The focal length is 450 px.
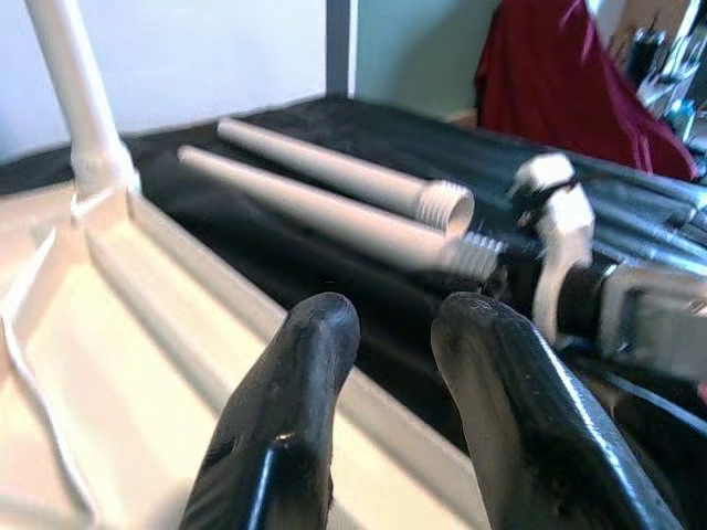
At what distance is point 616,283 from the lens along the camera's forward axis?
0.250 m

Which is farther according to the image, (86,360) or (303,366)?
(86,360)

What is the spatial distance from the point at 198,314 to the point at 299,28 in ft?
2.391

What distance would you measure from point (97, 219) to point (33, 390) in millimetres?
181

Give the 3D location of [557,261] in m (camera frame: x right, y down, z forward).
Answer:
(0.119, -0.003, 0.267)

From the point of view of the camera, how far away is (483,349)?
0.074m

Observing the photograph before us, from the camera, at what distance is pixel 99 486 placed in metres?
0.197

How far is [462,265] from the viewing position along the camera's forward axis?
0.304 meters

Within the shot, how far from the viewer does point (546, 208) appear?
0.897 ft

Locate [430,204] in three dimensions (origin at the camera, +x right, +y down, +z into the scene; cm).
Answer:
(6.3, -5.4, 39.3)

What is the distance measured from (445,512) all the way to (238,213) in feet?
0.981

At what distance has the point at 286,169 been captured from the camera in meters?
0.530

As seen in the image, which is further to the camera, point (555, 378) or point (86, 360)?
point (86, 360)

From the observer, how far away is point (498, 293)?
0.288m

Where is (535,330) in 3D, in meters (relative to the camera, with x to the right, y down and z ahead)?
(0.029, 0.011, 0.074)

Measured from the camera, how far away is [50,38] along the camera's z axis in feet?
1.106

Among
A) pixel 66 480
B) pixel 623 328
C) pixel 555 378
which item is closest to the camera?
pixel 555 378

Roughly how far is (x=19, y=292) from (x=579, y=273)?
1.204 ft

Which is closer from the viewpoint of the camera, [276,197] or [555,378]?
[555,378]

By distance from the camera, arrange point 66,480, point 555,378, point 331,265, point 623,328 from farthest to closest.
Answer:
point 331,265 → point 623,328 → point 66,480 → point 555,378

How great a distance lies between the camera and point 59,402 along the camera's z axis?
0.228m

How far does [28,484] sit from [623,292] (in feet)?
1.010

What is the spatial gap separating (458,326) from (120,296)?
11.23 inches
